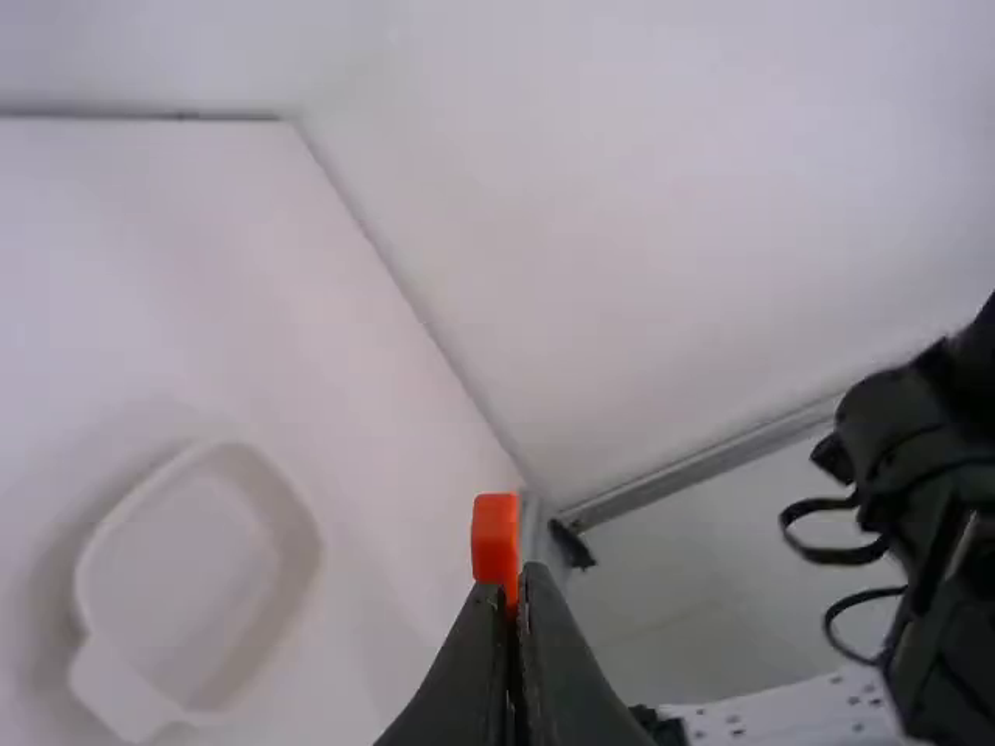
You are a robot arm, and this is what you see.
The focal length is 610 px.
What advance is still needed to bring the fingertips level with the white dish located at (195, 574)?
247 mm.

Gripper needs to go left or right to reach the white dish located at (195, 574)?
Left.

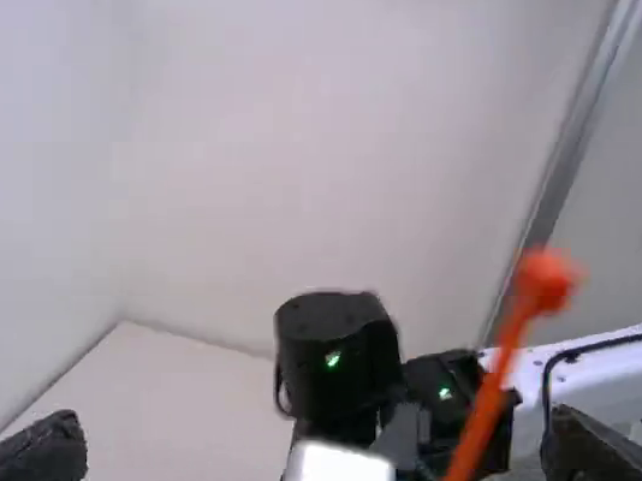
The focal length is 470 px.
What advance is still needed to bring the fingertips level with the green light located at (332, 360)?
142 mm.

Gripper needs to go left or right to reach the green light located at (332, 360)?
Right.

